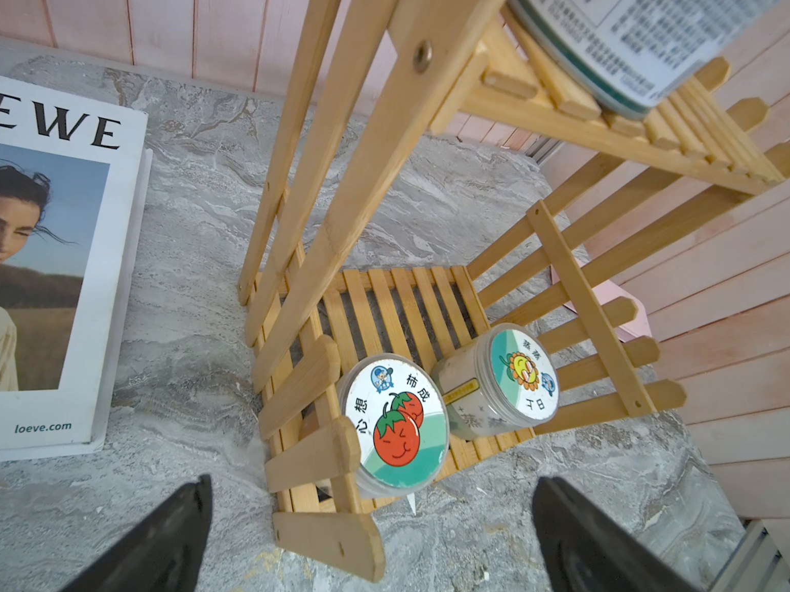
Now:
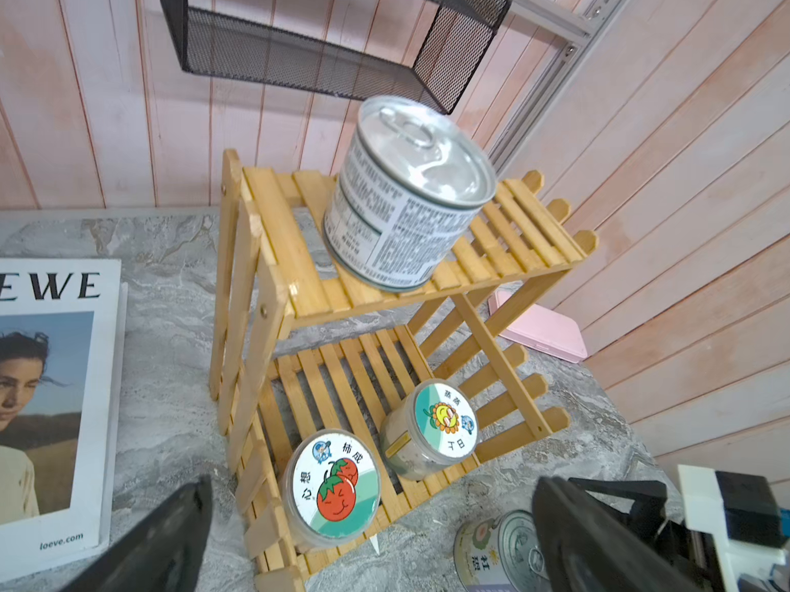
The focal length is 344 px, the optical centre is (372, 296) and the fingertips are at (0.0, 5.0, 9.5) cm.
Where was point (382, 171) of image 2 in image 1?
out of view
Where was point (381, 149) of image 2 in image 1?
out of view
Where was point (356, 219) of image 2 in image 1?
out of view
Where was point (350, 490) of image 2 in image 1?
[413, 432]
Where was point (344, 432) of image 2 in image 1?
[409, 362]
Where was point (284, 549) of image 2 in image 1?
[345, 486]
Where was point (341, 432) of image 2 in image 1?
[406, 361]
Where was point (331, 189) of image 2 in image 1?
out of view
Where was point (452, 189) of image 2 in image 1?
out of view
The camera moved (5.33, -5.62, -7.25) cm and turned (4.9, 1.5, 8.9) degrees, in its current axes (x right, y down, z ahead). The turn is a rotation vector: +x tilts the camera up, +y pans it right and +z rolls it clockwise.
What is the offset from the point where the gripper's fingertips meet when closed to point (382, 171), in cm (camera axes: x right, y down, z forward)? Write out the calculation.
In image 1: out of view, so can't triangulate
Depth by eye ≈ 14.4 cm
Right of the camera ≈ 0.4 cm
Down from the camera ≈ -4.9 cm
Offset = (right, down, depth) - fingertips = (0.4, -4.9, 14.4) - (0.0, 5.0, 9.5) = (0.4, -9.9, 4.9) cm
Between the fingers? no
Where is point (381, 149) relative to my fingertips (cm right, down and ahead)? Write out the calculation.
In image 1: out of view, so can't triangulate
Depth by eye ≈ 14.5 cm
Right of the camera ≈ 0.4 cm
Down from the camera ≈ -5.8 cm
Offset = (right, down, depth) - fingertips = (0.4, -5.8, 14.5) - (0.0, 5.0, 9.5) = (0.4, -10.8, 5.0) cm
Between the fingers? no
